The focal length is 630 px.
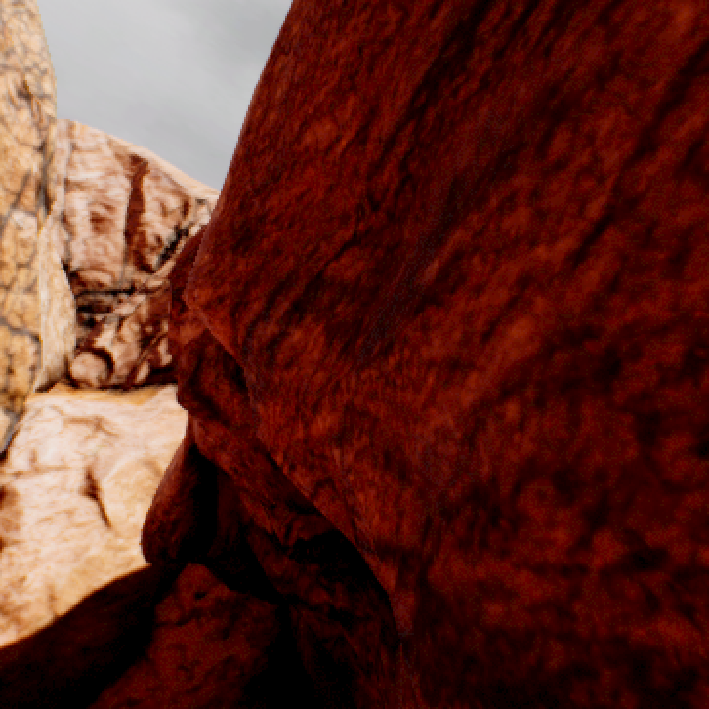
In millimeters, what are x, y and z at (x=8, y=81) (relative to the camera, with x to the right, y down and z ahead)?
(-11216, -8918, 19404)

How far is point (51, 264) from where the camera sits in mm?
31828

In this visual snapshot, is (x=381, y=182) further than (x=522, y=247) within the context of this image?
Yes

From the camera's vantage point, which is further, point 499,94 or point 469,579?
point 499,94

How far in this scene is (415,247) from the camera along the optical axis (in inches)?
108

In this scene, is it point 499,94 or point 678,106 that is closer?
point 678,106

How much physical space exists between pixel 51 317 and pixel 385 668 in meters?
29.6

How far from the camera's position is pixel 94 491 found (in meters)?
20.3

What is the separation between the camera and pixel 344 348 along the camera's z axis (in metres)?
3.09

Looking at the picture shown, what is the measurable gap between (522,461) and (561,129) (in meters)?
1.06

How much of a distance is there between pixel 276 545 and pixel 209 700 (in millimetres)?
9964

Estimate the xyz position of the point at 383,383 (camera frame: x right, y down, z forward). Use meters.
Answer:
(0.12, 0.10, 2.58)

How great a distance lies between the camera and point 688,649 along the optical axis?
1514 mm

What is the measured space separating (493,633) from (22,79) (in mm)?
23893

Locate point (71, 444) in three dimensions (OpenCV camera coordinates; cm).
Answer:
(-929, 279, 2125)

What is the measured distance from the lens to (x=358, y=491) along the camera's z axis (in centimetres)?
290

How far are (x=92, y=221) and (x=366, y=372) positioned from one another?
128 ft

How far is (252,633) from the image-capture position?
60.4 feet

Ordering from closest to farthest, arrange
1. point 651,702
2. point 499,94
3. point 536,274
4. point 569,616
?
point 651,702, point 569,616, point 536,274, point 499,94

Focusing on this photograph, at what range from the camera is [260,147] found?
398cm

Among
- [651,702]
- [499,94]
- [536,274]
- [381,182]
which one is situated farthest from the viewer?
[381,182]

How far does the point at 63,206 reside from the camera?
38.1 metres

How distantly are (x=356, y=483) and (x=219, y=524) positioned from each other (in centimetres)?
956
